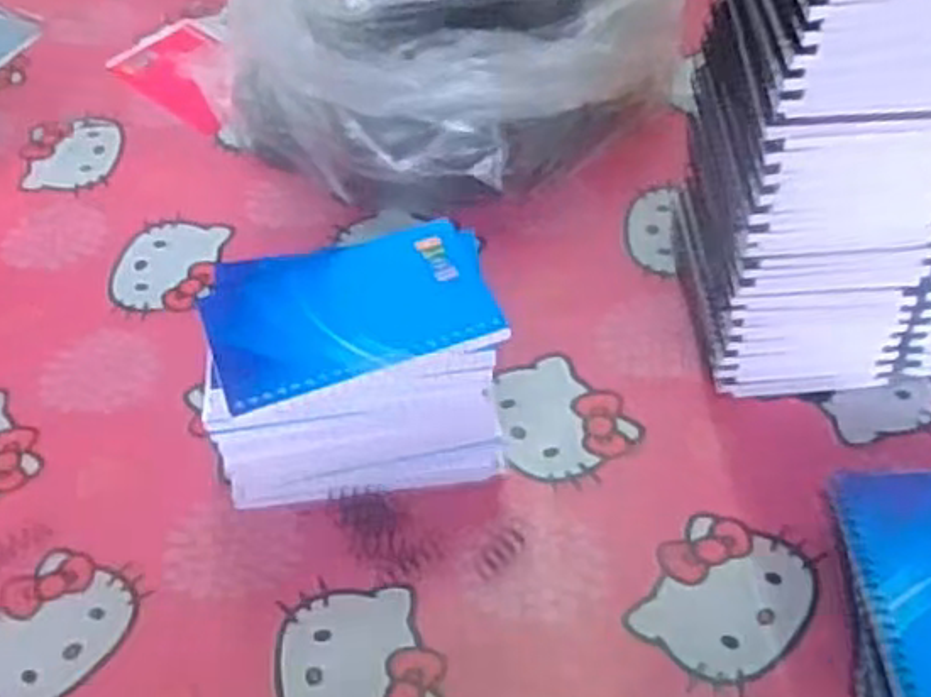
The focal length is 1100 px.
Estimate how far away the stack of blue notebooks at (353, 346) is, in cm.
54.0
